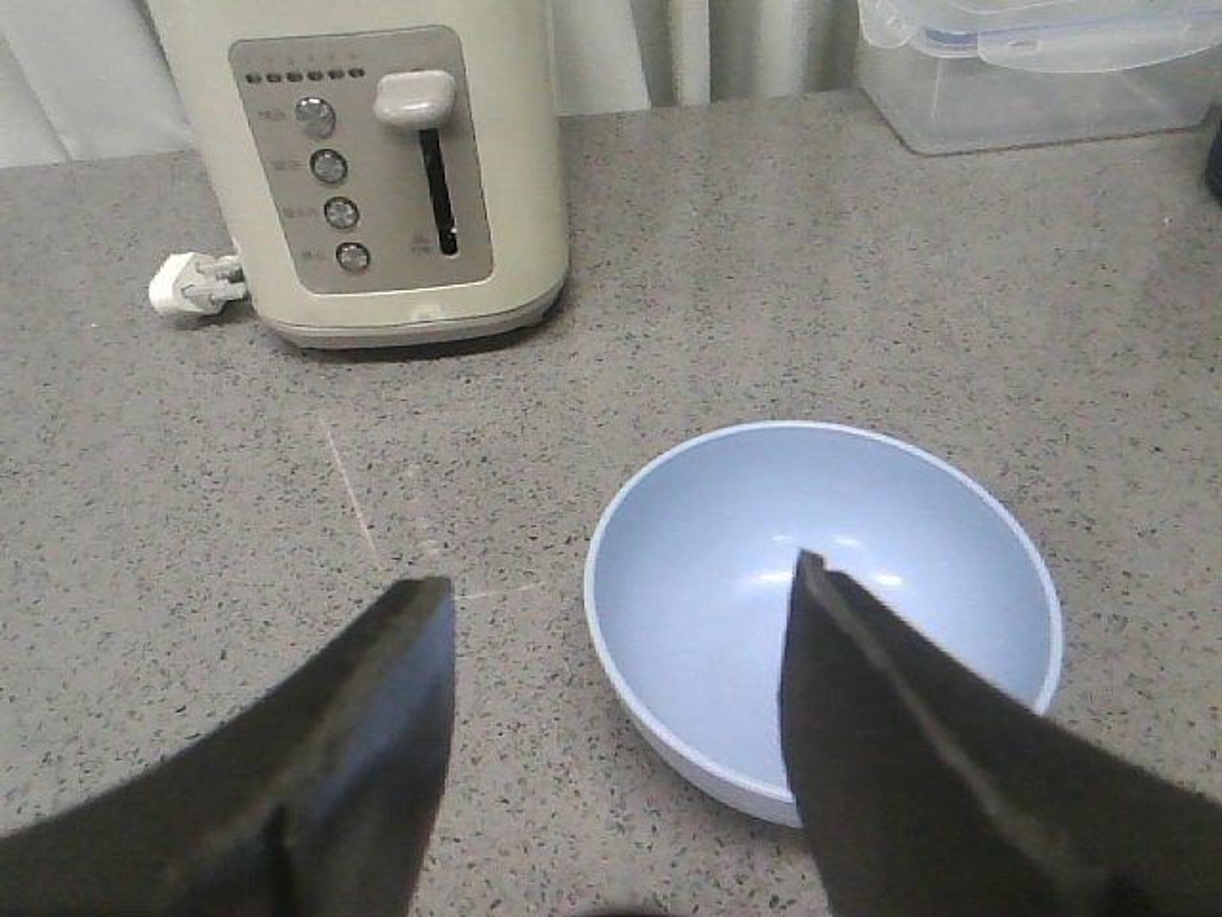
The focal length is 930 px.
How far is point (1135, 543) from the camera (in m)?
0.346
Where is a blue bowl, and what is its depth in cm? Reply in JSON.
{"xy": [697, 543], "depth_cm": 32.5}
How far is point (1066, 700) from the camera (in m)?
0.302
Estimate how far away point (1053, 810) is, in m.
0.067
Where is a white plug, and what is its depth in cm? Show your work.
Position in the image: (193, 285)
Opposite edges: (198, 253), (198, 314)
Size in the image = 314 - 253 = 61 px
Physical size ≈ 3.0 cm
Depth = focal length * physical size / size in the image = 930 * 3.0 / 61 = 45.7 cm
